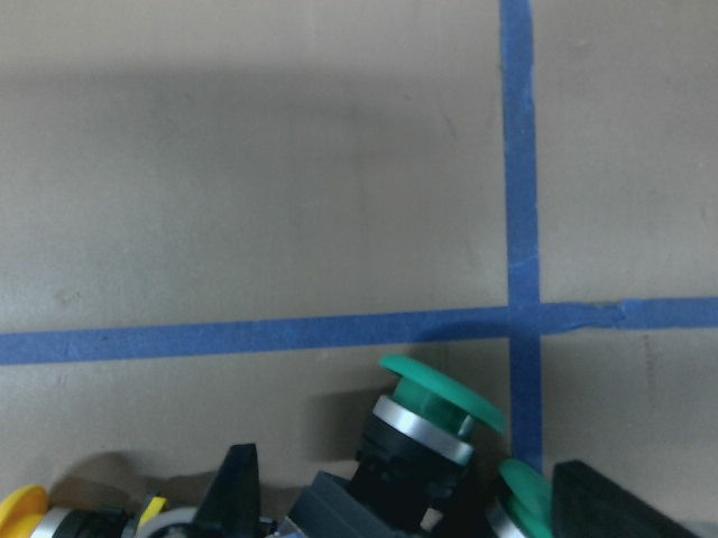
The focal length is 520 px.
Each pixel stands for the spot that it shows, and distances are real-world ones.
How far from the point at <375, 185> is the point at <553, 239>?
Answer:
Around 2.3 in
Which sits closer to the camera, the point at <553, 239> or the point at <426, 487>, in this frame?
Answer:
The point at <426, 487>
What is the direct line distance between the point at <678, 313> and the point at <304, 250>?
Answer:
Around 4.8 in
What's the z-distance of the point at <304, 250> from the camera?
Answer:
Around 6.5 in
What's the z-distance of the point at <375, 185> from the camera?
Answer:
Around 6.4 in
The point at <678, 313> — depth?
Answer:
Around 6.6 in
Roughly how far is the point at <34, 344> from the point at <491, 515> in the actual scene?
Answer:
Around 6.0 in
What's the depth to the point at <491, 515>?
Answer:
Around 6.1 in
